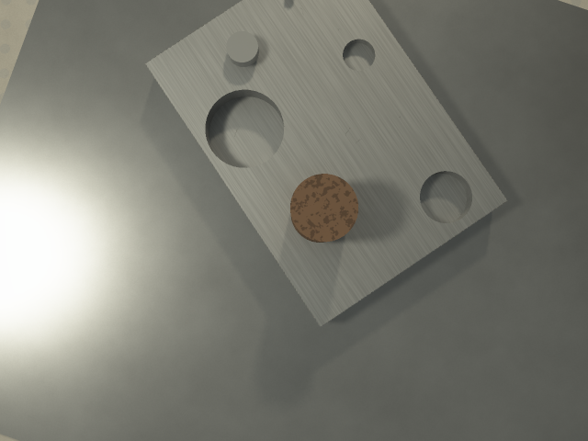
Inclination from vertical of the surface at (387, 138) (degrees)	90 deg
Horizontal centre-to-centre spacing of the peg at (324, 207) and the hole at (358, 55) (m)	0.110 m
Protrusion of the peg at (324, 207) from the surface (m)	0.052 m
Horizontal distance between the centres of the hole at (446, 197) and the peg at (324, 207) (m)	0.085 m
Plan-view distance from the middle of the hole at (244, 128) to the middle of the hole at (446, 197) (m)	0.142 m
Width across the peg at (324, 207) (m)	0.039 m
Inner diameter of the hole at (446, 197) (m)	0.035 m
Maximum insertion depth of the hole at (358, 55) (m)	0.007 m
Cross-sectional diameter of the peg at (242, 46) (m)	0.021 m
